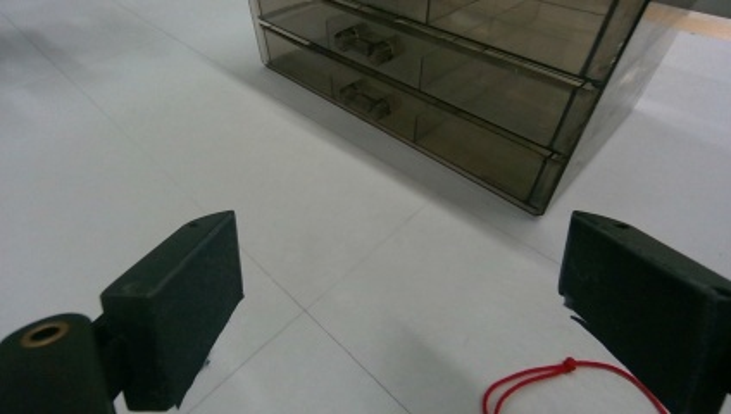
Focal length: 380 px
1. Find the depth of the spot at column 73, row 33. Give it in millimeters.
about 346 mm
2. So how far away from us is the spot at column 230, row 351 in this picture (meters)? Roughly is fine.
about 0.14 m
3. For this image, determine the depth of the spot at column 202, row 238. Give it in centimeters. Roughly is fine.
about 8 cm
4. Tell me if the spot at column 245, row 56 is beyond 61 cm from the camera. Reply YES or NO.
NO
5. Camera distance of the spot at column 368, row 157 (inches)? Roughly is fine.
about 9 in
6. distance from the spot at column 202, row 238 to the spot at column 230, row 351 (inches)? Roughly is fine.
about 3 in
